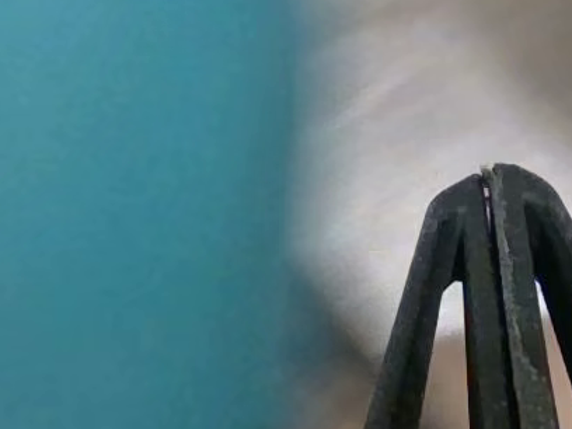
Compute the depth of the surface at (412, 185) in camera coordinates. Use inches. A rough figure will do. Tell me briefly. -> In this image, the depth of the surface at (412, 185) is roughly 37 inches.
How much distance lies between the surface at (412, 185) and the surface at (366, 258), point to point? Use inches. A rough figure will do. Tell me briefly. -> As the crow flies, the surface at (412, 185) to the surface at (366, 258) is 4 inches.
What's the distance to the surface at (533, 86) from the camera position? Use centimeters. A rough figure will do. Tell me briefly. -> The distance from the camera to the surface at (533, 86) is 98 centimeters.
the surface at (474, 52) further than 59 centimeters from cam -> Yes.
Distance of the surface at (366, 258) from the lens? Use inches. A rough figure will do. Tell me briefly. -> Looking through the camera, the surface at (366, 258) is about 35 inches away.
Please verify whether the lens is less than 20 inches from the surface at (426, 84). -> No.
